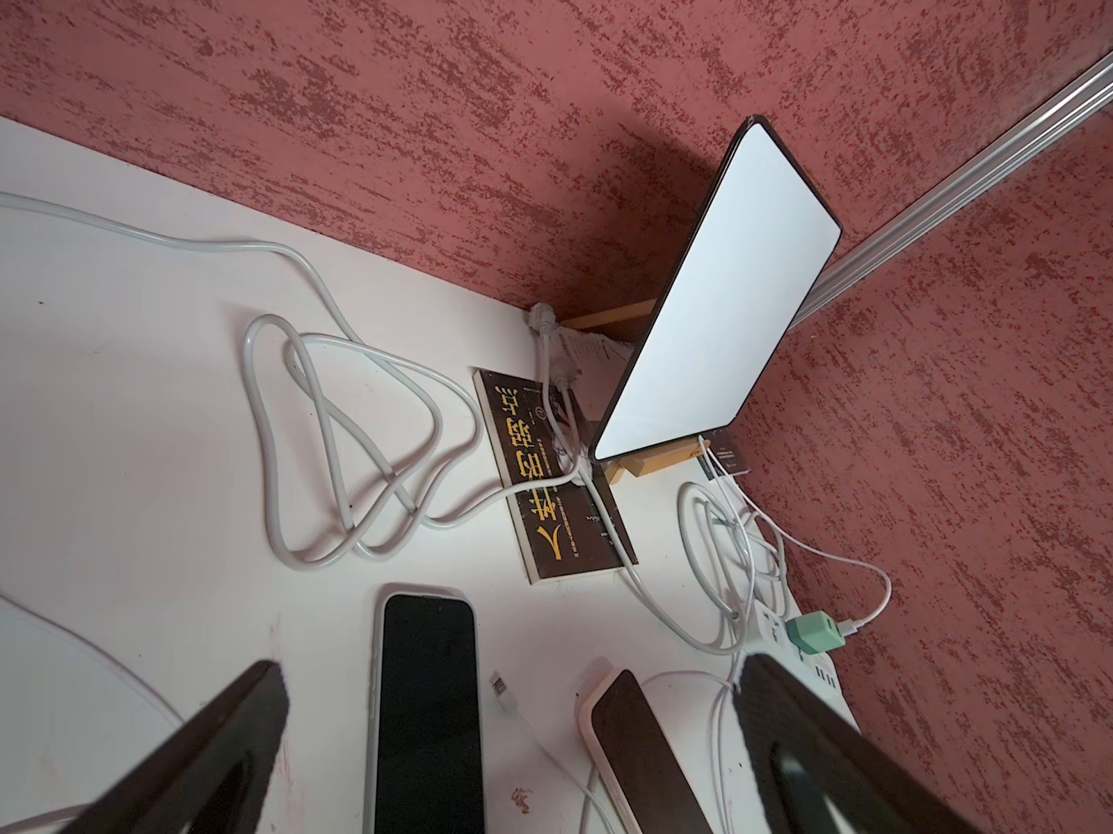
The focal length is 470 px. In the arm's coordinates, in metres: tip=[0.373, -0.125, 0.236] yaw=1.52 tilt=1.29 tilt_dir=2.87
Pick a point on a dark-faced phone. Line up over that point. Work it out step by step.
Dark-faced phone: pixel (637, 759)
Spot straight below the gripper: (238, 793)
Gap right in the picture ~ 0.275 m
Gap up in the picture ~ 0.034 m
Picture right, in the arm's axes = (cos(yaw), sin(yaw)) = (cos(1.52), sin(1.52)) = (0.051, 0.999)
Picture up, in the arm's axes = (-sin(yaw), cos(yaw)) = (-0.999, 0.051)
Move = gap right * picture right + gap up * picture up = 0.275 * (0.051, 0.999) + 0.034 * (-0.999, 0.051) = (-0.020, 0.276) m
Target = tip + move = (0.373, -0.125) + (-0.020, 0.276) = (0.353, 0.151) m
Distance to move = sqrt((-0.020)**2 + 0.276**2) = 0.277 m
Already lined up (within 0.02 m)? 0.277 >= 0.02, so no
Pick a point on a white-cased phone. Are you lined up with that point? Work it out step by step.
White-cased phone: pixel (428, 708)
Spot straight below the gripper: (238, 793)
Gap right in the picture ~ 0.092 m
Gap up in the picture ~ 0.044 m
Picture right, in the arm's axes = (cos(yaw), sin(yaw)) = (cos(1.52), sin(1.52)) = (0.051, 0.999)
Picture up, in the arm's axes = (-sin(yaw), cos(yaw)) = (-0.999, 0.051)
Move = gap right * picture right + gap up * picture up = 0.092 * (0.051, 0.999) + 0.044 * (-0.999, 0.051) = (-0.039, 0.094) m
Target = tip + move = (0.373, -0.125) + (-0.039, 0.094) = (0.334, -0.031) m
Distance to move = sqrt((-0.039)**2 + 0.094**2) = 0.102 m
Lined up (within 0.02 m)? 0.102 >= 0.02, so no
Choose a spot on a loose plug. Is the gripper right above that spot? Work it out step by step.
Loose plug: pixel (501, 683)
Spot straight below the gripper: (238, 793)
Gap right in the picture ~ 0.152 m
Gap up in the picture ~ 0.068 m
Picture right, in the arm's axes = (cos(yaw), sin(yaw)) = (cos(1.52), sin(1.52)) = (0.051, 0.999)
Picture up, in the arm's axes = (-sin(yaw), cos(yaw)) = (-0.999, 0.051)
Move = gap right * picture right + gap up * picture up = 0.152 * (0.051, 0.999) + 0.068 * (-0.999, 0.051) = (-0.060, 0.155) m
Target = tip + move = (0.373, -0.125) + (-0.060, 0.155) = (0.313, 0.030) m
Distance to move = sqrt((-0.060)**2 + 0.155**2) = 0.166 m
Lined up (within 0.02 m)? 0.166 >= 0.02, so no
